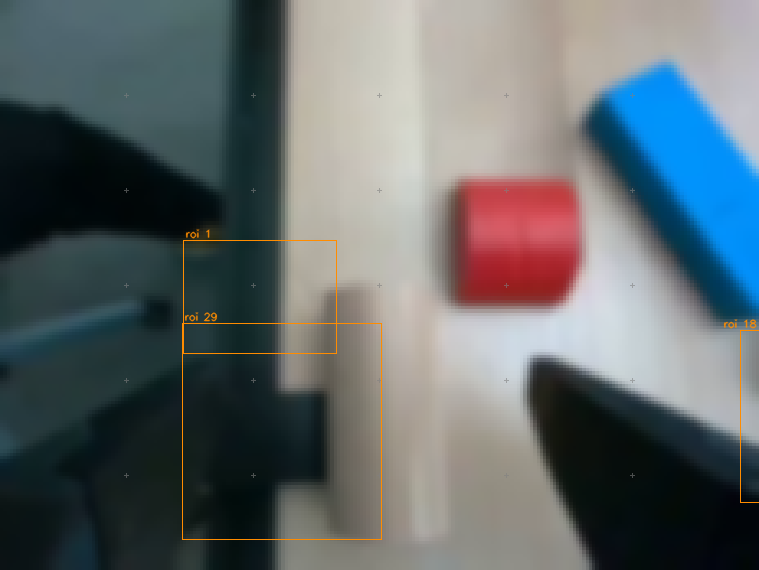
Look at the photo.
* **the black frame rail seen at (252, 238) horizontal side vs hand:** left
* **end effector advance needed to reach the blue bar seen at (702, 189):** 42 mm
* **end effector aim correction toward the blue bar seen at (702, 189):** right 92 mm, then up 32 mm
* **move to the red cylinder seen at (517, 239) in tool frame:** right 40 mm, then up 20 mm, then forward 34 mm
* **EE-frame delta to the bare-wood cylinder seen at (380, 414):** right 3 mm, then down 17 mm, then forward 11 mm
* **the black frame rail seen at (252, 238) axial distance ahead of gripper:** 58 mm
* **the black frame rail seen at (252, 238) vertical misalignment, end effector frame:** up 14 mm
